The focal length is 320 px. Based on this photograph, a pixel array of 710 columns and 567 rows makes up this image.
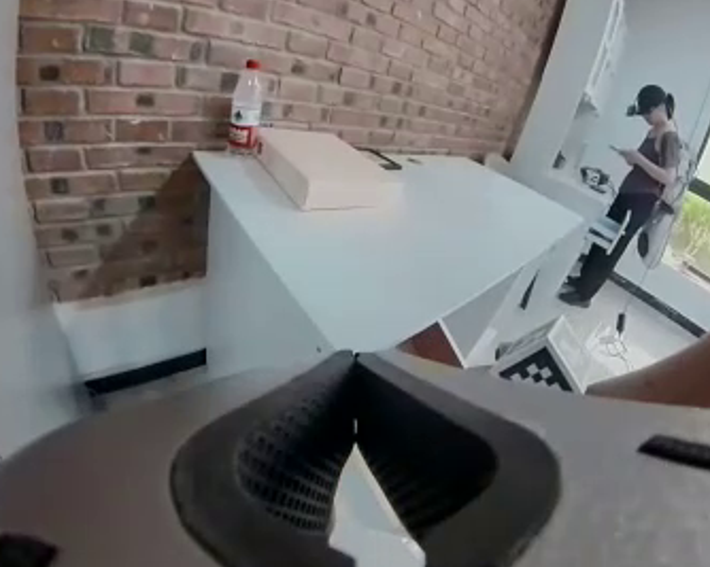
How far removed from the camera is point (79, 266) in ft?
2.11

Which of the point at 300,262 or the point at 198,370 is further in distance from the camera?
the point at 198,370

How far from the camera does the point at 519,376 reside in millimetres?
289

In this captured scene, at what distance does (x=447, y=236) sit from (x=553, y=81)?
1.57 m

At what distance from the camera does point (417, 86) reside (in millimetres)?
969

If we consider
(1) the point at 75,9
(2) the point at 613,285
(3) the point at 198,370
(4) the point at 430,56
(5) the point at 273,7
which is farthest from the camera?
(2) the point at 613,285

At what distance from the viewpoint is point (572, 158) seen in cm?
205.1

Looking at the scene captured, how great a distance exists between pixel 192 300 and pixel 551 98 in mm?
2014

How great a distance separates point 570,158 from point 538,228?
177.5cm

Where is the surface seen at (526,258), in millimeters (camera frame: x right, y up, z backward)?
(391, 45, -689)

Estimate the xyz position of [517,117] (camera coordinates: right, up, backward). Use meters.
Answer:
(1.008, 0.962, -1.641)

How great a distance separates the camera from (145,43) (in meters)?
0.43

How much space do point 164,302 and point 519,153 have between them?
6.364 feet

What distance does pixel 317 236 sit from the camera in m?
0.53

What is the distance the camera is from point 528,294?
6.061ft

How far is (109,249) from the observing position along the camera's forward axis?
66.9 centimetres

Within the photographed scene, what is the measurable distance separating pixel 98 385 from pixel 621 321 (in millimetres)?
2910

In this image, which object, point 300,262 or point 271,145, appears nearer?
point 300,262

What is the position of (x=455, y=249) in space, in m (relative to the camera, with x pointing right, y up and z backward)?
(0.202, 0.063, -0.626)

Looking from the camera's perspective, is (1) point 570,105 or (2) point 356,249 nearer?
(2) point 356,249

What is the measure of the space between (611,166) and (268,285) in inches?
120.55

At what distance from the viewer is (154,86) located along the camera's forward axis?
19.73 inches

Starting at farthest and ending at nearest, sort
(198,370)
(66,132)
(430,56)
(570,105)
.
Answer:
(570,105) → (198,370) → (430,56) → (66,132)
